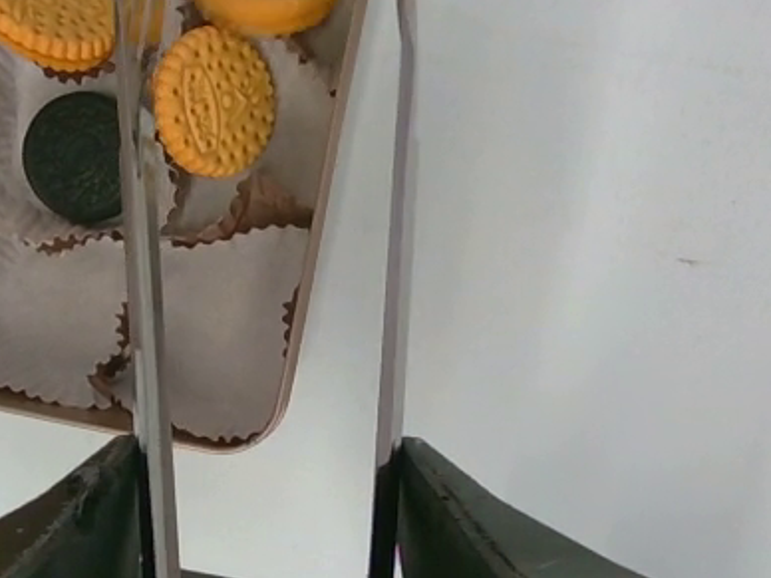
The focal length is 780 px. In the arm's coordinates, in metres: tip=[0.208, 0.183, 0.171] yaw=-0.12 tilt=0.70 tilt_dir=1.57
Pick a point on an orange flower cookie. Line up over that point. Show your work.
Orange flower cookie: pixel (211, 86)
Going straight down, the gripper lands at: (315, 330)
Error right in the image ~ -0.032 m
Error up in the image ~ 0.086 m
Image right, in the arm's axes = (cos(yaw), sin(yaw)) = (cos(-0.12), sin(-0.12)) = (0.993, -0.120)
Image up, in the arm's axes = (-sin(yaw), cos(yaw)) = (0.120, 0.993)
Move = error right * image right + error up * image up = -0.032 * (0.993, -0.120) + 0.086 * (0.120, 0.993) = (-0.021, 0.089) m
Target = tip + move = (0.208, 0.183) + (-0.021, 0.089) = (0.187, 0.272) m
Distance to move = sqrt((-0.021)**2 + 0.089**2) = 0.091 m
Already lined up (within 0.02 m)? 0.091 >= 0.02, so no
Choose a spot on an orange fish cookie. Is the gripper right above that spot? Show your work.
Orange fish cookie: pixel (48, 6)
Going straight down, the gripper lands at: (315, 330)
Error right in the image ~ -0.085 m
Error up in the image ~ 0.111 m
Image right, in the arm's axes = (cos(yaw), sin(yaw)) = (cos(-0.12), sin(-0.12)) = (0.993, -0.120)
Image up, in the arm's axes = (-sin(yaw), cos(yaw)) = (0.120, 0.993)
Move = error right * image right + error up * image up = -0.085 * (0.993, -0.120) + 0.111 * (0.120, 0.993) = (-0.071, 0.120) m
Target = tip + move = (0.208, 0.183) + (-0.071, 0.120) = (0.137, 0.303) m
Distance to move = sqrt((-0.071)**2 + 0.120**2) = 0.139 m
Lined up (within 0.02 m)? 0.139 >= 0.02, so no
